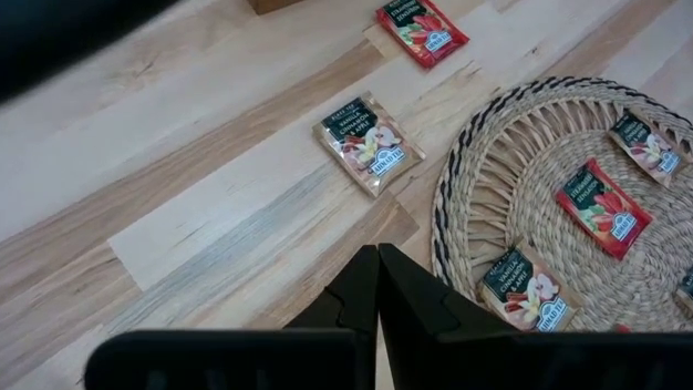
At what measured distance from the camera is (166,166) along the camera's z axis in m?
0.25

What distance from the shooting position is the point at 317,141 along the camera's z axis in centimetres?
27.8

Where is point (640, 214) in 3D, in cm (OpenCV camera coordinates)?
(25.3, 1.7, 30.5)

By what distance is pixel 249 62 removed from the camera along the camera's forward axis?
11.34 inches

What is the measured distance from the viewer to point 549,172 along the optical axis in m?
0.31

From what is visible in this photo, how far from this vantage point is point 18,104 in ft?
0.79

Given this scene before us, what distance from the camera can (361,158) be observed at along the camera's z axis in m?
0.28

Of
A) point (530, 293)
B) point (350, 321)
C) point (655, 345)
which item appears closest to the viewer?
point (655, 345)

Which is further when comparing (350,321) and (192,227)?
(192,227)

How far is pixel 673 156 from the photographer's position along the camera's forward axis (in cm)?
33.9

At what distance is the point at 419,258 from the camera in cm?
26.5

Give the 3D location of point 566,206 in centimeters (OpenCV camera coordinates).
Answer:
(18.3, 1.0, 29.7)

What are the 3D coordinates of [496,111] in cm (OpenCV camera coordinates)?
(13.3, -7.4, 31.9)

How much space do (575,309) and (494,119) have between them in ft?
0.55

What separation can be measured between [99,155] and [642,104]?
485 millimetres

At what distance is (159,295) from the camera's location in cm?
22.3

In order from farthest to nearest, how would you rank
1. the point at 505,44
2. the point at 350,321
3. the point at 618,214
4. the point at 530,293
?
the point at 505,44 > the point at 618,214 > the point at 530,293 > the point at 350,321

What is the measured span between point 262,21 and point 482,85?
0.20 m

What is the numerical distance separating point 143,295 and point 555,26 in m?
0.45

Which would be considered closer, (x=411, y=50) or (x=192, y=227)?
(x=192, y=227)

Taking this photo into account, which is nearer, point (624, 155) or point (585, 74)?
point (624, 155)

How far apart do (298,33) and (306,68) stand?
0.04 metres

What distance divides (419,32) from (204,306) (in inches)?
11.30
